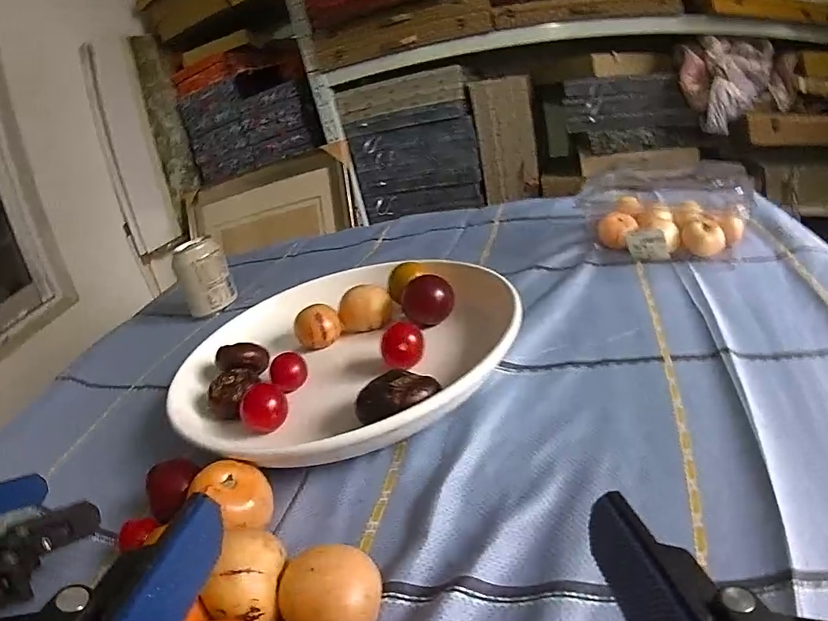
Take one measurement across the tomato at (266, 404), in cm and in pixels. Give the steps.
True size ≈ 3.1 cm
Endpoints: (251, 429), (278, 386)
Size in the image = sqrt((278 - 251)^2 + (429 - 386)^2) = 51 px
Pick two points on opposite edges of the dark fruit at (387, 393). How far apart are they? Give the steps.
True size ≈ 4.3 cm
Endpoints: (355, 409), (426, 376)
Size in the image = sqrt((426 - 355)^2 + (409 - 376)^2) = 78 px
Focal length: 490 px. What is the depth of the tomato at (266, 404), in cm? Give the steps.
Depth = focal length * true size / size in the image = 490 * 3.1 / 51 = 29.8 cm
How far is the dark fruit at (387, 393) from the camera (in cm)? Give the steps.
Depth = focal length * true size / size in the image = 490 * 4.3 / 78 = 27.0 cm
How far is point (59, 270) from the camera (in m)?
1.22
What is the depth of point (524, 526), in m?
0.20
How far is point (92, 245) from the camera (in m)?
1.29
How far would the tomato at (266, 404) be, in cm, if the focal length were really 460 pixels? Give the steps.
Depth = focal length * true size / size in the image = 460 * 3.1 / 51 = 28.0 cm
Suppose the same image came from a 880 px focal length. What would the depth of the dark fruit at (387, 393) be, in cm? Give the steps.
Depth = focal length * true size / size in the image = 880 * 4.3 / 78 = 48.5 cm
